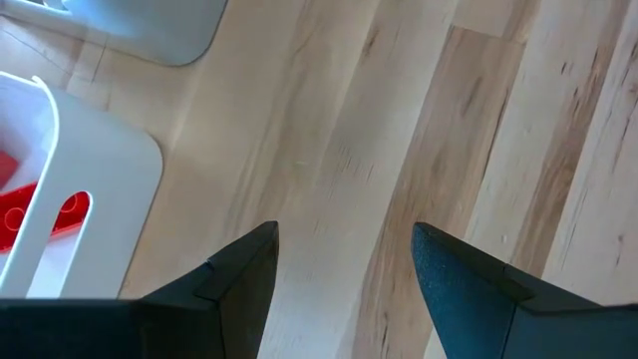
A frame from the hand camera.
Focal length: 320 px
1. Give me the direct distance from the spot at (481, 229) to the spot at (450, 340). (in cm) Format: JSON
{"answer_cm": 10.6}
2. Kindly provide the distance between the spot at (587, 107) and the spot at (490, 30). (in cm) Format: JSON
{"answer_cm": 6.7}
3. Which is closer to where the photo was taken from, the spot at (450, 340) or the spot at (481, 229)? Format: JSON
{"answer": "spot at (450, 340)"}
